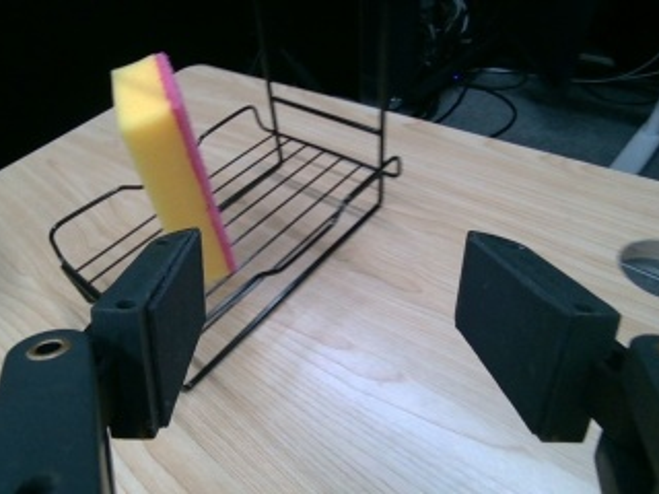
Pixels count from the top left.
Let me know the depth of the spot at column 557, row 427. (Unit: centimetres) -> ~7.6 centimetres.
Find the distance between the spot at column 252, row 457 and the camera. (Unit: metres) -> ~0.222 metres.
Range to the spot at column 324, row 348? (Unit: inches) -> ~10.3 inches.
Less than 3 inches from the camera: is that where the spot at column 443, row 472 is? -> No.
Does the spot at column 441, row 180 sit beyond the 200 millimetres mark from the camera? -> Yes.
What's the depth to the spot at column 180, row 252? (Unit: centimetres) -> ~8.7 centimetres.
